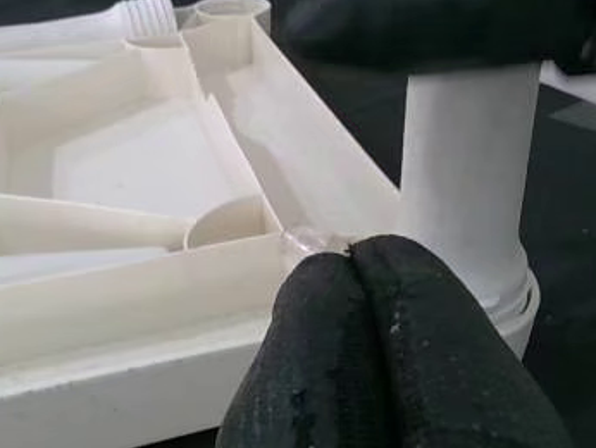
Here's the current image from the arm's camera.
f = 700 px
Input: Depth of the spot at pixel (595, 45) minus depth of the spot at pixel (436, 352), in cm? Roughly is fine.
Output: 9
